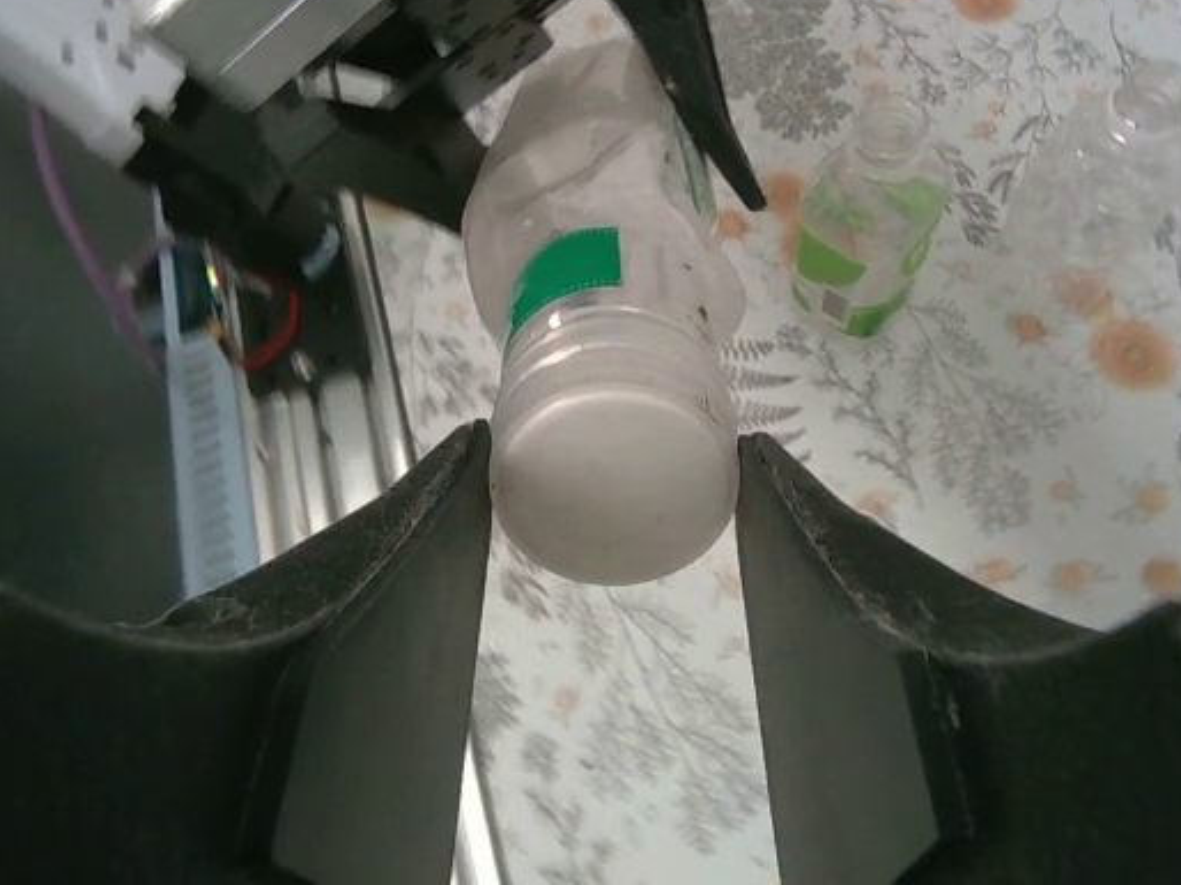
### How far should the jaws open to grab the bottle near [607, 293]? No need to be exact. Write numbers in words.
two inches

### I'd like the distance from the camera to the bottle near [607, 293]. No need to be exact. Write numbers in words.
six inches

